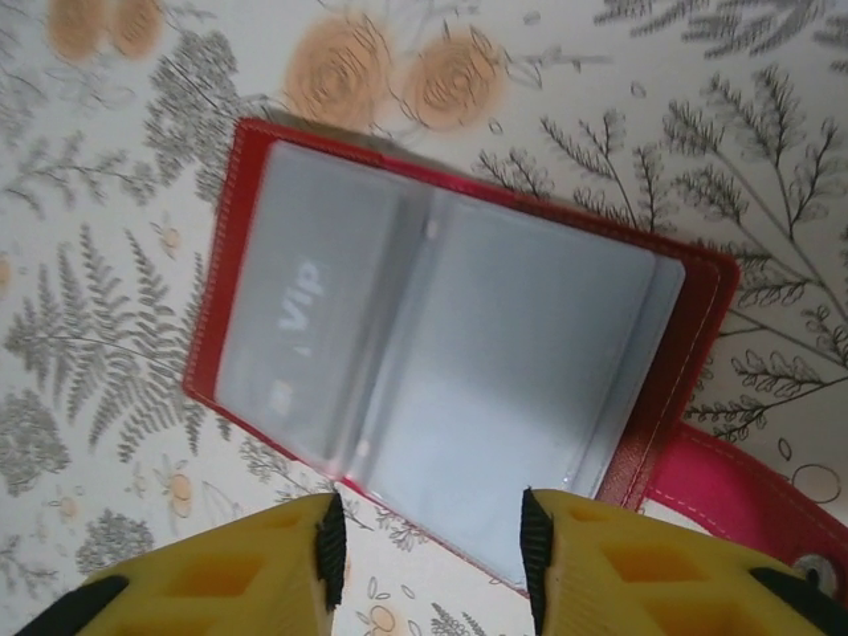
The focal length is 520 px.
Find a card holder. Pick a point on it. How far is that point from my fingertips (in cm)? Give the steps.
Where the fingertips would meet: at (434, 514), depth ≈ 9.3 cm
Card holder: at (448, 347), depth ≈ 14.7 cm
Forward = object depth − fingertip depth = 14.7 − 9.3 = 5.4 cm
Right of the fingertips ≈ 0.5 cm
Down from the fingertips ≈ -2.7 cm
Distance = √(forward² + right² + down²) = √(5.4² + 0.5² + (-2.7)²) = 6.1 cm
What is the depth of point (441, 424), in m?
0.148
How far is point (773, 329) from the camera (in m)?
0.119
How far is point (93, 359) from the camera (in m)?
0.228
